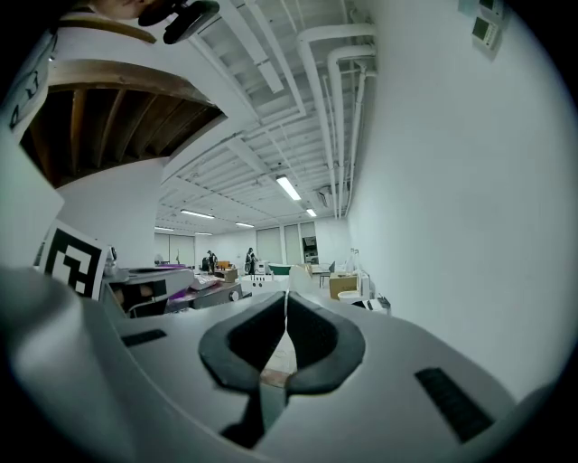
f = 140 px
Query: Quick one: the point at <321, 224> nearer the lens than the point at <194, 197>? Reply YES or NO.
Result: NO.
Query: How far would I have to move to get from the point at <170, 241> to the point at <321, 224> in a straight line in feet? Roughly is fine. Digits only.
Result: 20
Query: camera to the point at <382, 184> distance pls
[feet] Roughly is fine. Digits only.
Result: 4
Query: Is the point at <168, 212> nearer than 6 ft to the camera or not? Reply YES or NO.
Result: NO.
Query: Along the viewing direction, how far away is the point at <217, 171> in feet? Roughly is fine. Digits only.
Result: 8
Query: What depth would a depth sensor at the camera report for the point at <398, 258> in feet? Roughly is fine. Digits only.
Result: 4
